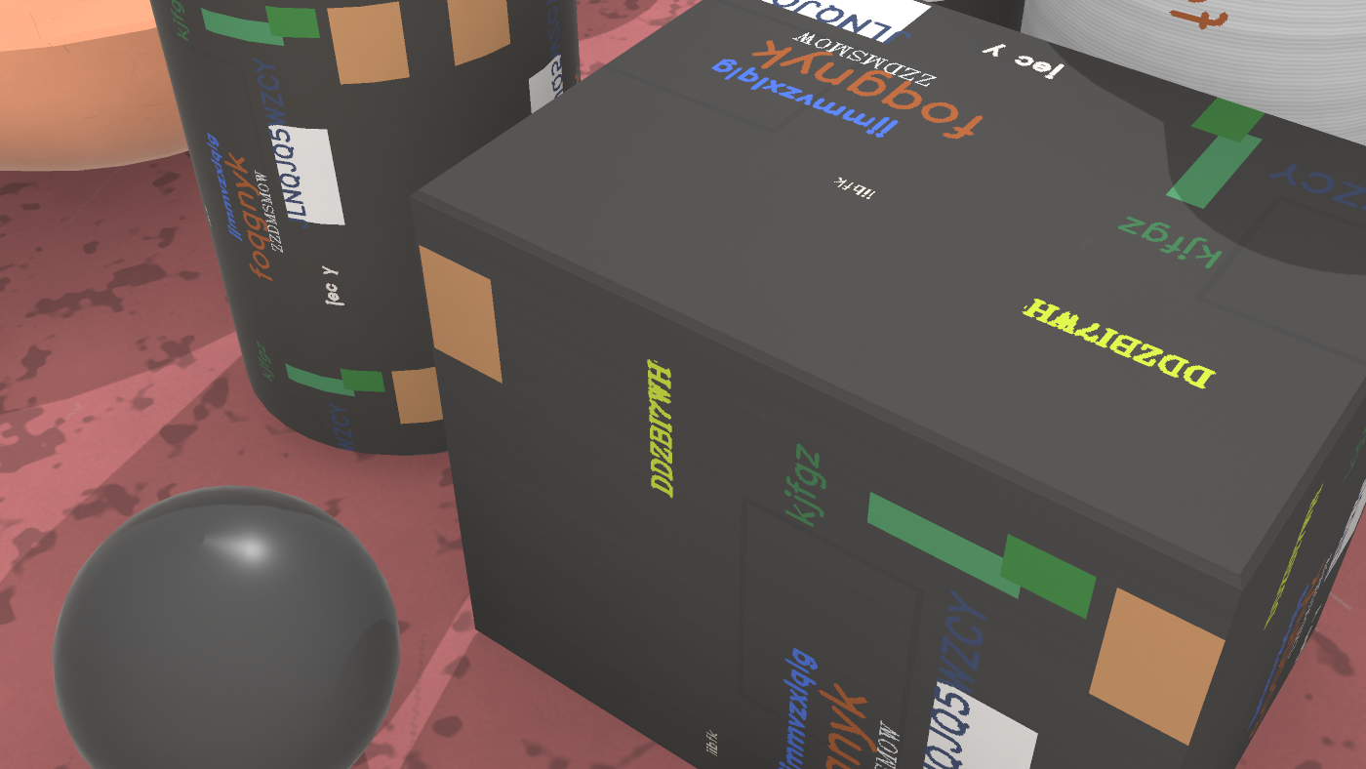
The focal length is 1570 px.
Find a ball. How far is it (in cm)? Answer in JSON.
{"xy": [226, 638], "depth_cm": 18.2}
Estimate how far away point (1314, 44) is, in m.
0.20
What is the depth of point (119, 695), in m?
0.18
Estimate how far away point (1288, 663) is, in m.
0.21
